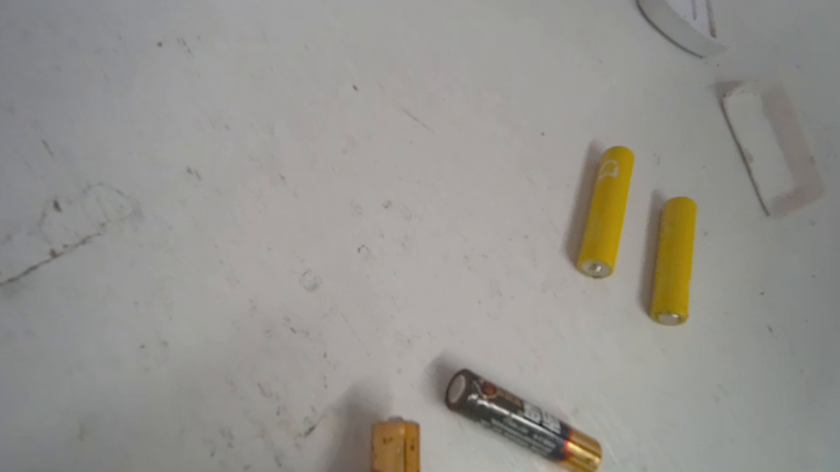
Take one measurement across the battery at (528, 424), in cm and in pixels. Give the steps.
Physical span ≈ 4.4 cm
Opposite edges: (449, 383), (600, 463)
Span in pixels = √((600 - 449)² + (463 - 383)²) = 171 px
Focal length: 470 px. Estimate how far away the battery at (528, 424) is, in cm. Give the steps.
Depth = focal length · physical span / span in pixels = 470 · 4.4 / 171 = 12.1 cm
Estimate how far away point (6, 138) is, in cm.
9.0
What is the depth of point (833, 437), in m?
0.190
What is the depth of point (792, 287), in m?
0.204
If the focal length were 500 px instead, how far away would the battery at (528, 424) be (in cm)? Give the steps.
Depth = focal length · physical span / span in pixels = 500 · 4.4 / 171 = 12.9 cm
